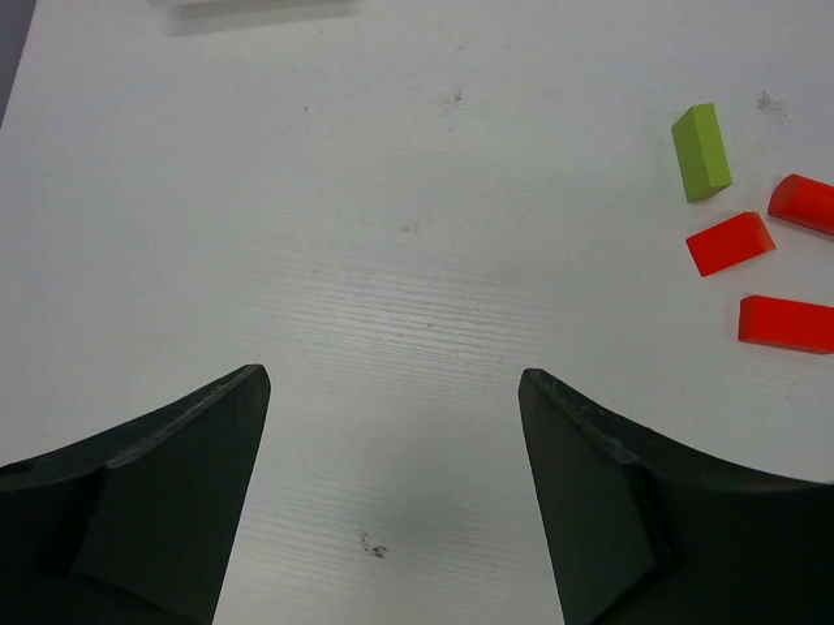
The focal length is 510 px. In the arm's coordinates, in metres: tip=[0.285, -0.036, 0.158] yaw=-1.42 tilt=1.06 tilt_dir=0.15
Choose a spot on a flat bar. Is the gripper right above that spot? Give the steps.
Flat bar: at (786, 324)
Going straight down, the gripper lands at: (403, 394)
Gap right in the image ≈ 0.213 m
Gap up in the image ≈ 0.037 m
Image right, in the arm's axes = (cos(yaw), sin(yaw)) = (cos(-1.42), sin(-1.42)) = (0.150, -0.989)
Image up, in the arm's axes = (-sin(yaw), cos(yaw)) = (0.989, 0.150)
Move = gap right × image right + gap up × image up = 0.213 × (0.150, -0.989) + 0.037 × (0.989, 0.150) = (0.069, -0.205) m
Goal = tip + move = (0.285, -0.036) + (0.069, -0.205) = (0.354, -0.241) m
Length of the move = √(0.069² + (-0.205)²) = 0.216 m
Lined up (within 0.02 m)? 0.216 ≥ 0.02, so no
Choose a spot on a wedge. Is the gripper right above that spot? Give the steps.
Wedge: at (730, 245)
Going straight down, the gripper lands at: (403, 394)
Gap right in the image ≈ 0.187 m
Gap up in the image ≈ 0.084 m
Image right, in the arm's axes = (cos(yaw), sin(yaw)) = (cos(-1.42), sin(-1.42)) = (0.150, -0.989)
Image up, in the arm's axes = (-sin(yaw), cos(yaw)) = (0.989, 0.150)
Move = gap right × image right + gap up × image up = 0.187 × (0.150, -0.989) + 0.084 × (0.989, 0.150) = (0.111, -0.172) m
Goal = tip + move = (0.285, -0.036) + (0.111, -0.172) = (0.396, -0.208) m
Length of the move = √(0.111² + (-0.172)²) = 0.205 m
Lined up (within 0.02 m)? 0.205 ≥ 0.02, so no
